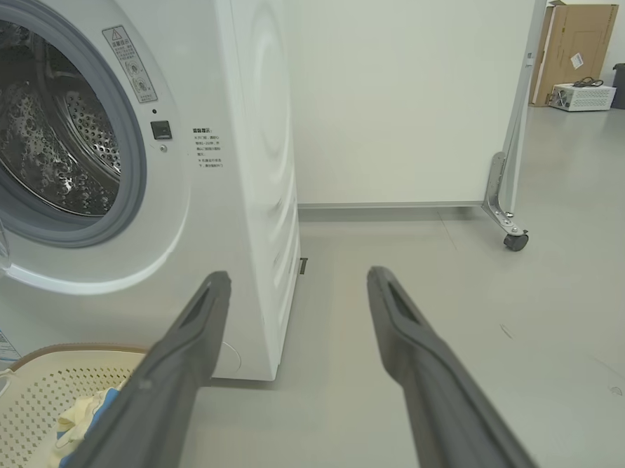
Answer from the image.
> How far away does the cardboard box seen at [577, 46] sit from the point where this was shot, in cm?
Somewhere near 242.2 cm.
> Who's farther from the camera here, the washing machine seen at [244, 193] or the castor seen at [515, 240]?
The castor is more distant.
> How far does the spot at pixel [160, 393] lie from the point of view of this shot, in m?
Maybe 0.068 m.
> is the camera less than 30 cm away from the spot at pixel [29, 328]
Nope.
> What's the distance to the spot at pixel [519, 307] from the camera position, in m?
Around 0.799 m.
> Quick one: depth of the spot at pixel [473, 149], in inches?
41.1 in or so.
